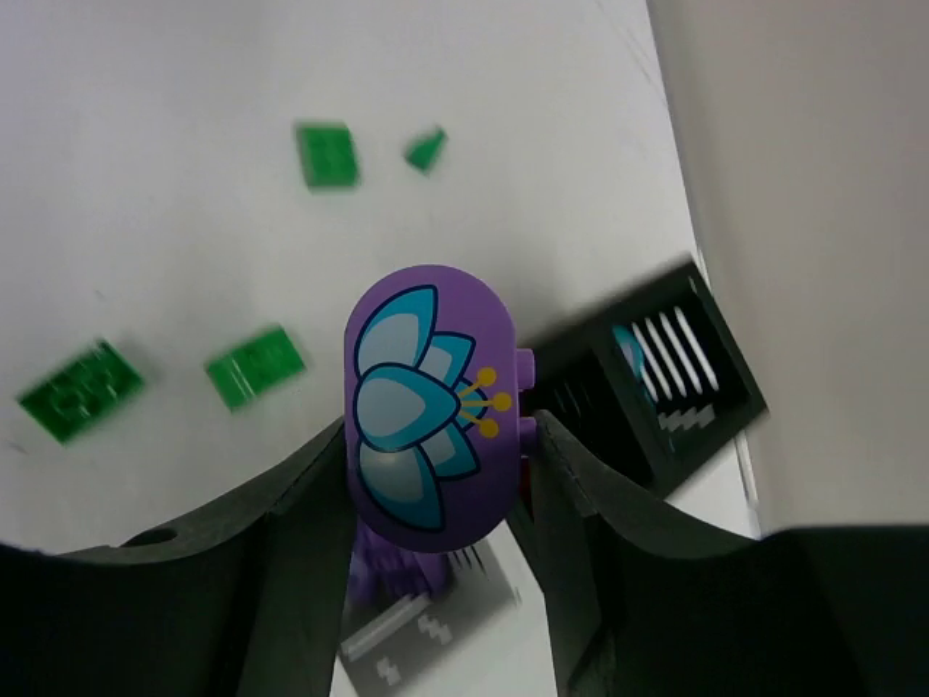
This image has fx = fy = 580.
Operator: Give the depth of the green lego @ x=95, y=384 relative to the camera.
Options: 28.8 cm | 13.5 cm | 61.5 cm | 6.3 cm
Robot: 28.8 cm
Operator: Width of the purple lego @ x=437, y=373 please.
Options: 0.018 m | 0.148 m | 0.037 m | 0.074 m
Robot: 0.037 m
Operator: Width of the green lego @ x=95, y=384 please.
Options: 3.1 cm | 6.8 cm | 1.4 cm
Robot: 3.1 cm
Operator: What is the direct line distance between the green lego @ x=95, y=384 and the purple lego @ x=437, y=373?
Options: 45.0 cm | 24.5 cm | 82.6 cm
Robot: 24.5 cm
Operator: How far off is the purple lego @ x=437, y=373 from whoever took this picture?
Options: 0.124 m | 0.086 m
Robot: 0.124 m
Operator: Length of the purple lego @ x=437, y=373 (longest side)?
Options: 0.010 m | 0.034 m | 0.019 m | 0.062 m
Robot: 0.062 m
